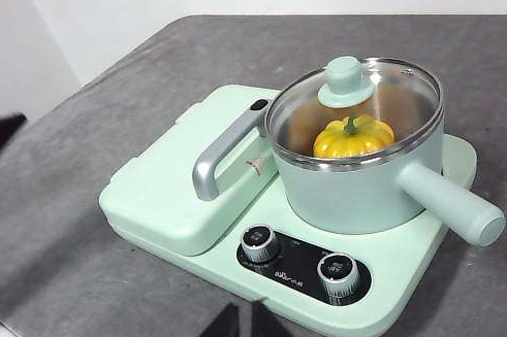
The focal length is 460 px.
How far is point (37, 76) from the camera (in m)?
1.510
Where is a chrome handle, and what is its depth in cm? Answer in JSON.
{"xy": [251, 120], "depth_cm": 48.5}
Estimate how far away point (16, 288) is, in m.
0.598
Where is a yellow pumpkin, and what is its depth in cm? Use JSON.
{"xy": [350, 136], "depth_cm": 45.0}
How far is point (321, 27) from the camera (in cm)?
86.7
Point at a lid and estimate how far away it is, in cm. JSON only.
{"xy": [384, 102], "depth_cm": 44.9}
